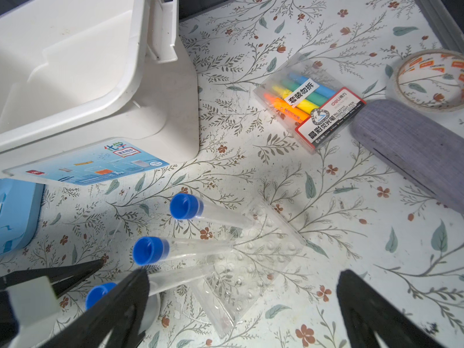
(1) If the tape roll were slid straight up to the top edge of the photo, would it still be in the right half?
Solution: yes
(2) Which sideways error, left or right from the camera's view, does the gripper have when the tape roll is the reference?
Solution: left
(3) If something struck the grey case at x=449, y=168 on its left as seen in the photo, would the grey case at x=449, y=168 move toward the edge or the middle of the frame?
Solution: the edge
